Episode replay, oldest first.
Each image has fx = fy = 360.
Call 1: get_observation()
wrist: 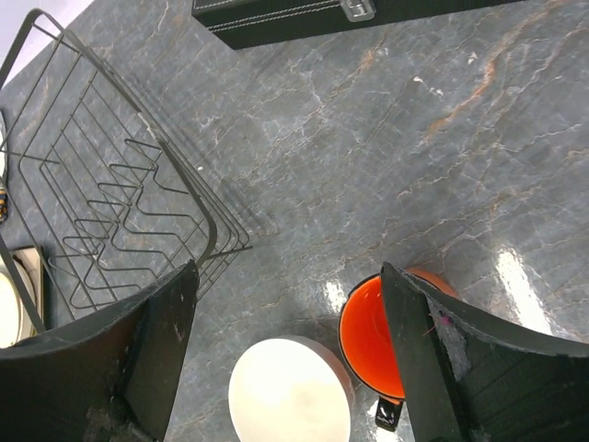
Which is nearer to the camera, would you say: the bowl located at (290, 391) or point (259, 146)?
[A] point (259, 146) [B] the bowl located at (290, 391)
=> B
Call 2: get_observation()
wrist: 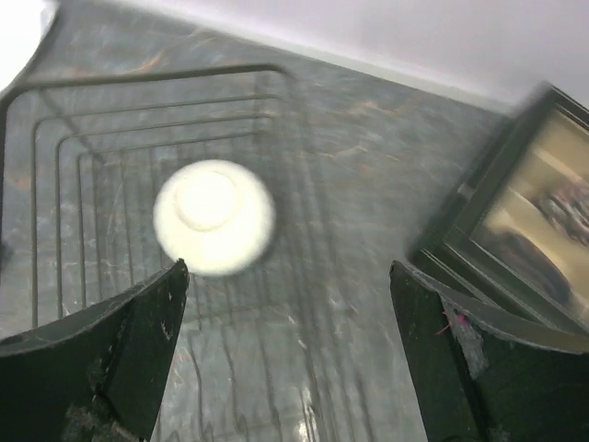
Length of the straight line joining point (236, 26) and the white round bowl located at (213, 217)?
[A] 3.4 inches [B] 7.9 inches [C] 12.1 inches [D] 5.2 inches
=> C
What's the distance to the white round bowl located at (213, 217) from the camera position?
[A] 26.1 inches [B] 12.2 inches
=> B
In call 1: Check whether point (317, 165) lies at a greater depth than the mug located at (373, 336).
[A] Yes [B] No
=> A
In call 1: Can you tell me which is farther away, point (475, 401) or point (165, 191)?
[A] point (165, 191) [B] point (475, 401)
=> A
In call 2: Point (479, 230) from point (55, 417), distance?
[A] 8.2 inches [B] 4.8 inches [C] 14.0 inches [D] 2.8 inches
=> C
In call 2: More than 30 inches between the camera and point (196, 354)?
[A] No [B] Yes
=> A
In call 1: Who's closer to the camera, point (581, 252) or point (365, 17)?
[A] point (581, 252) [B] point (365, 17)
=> A
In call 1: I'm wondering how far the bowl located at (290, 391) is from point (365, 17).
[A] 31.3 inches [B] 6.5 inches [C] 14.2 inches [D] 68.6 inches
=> C
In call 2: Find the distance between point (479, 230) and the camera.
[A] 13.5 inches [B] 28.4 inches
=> A
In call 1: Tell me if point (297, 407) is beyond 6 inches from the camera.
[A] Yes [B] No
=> A
